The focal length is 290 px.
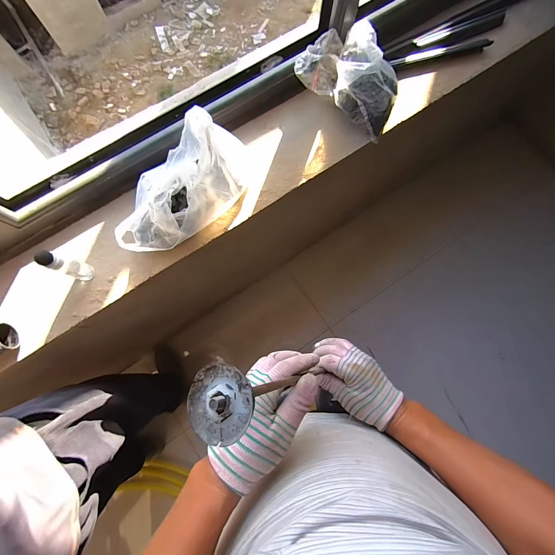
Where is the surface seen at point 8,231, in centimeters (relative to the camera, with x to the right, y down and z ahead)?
(-55.1, -9.4, 57.5)

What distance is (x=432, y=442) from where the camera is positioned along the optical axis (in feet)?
1.215

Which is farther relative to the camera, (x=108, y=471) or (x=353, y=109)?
(x=108, y=471)

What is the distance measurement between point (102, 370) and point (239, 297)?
2.353 feet

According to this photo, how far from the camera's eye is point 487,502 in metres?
0.322

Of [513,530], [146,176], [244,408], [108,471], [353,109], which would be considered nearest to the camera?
[244,408]

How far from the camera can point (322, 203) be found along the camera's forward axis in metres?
1.593

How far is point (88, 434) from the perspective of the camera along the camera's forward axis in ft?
2.008

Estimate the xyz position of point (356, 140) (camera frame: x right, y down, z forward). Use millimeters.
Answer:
(194, -338, 709)

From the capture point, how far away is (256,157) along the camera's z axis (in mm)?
679

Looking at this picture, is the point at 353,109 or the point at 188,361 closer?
the point at 353,109

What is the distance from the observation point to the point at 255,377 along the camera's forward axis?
327mm

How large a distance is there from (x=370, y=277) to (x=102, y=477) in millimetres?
1602

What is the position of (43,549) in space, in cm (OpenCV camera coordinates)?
(-34.2, 39.6, 41.5)

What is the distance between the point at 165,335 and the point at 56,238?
75.9cm

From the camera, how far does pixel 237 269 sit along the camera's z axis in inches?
59.95

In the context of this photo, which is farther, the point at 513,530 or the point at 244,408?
the point at 513,530

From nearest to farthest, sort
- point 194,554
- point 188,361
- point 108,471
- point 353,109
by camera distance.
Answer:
point 194,554 → point 353,109 → point 108,471 → point 188,361

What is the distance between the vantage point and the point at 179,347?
4.524ft

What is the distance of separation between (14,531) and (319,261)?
146.8cm

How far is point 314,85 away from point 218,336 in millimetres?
1220

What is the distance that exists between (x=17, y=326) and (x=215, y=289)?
0.898 meters

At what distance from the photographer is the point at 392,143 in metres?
1.588
